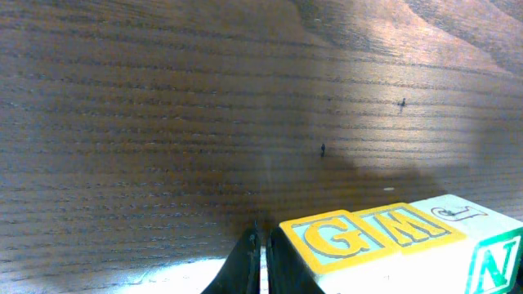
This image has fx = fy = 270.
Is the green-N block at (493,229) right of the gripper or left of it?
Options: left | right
right

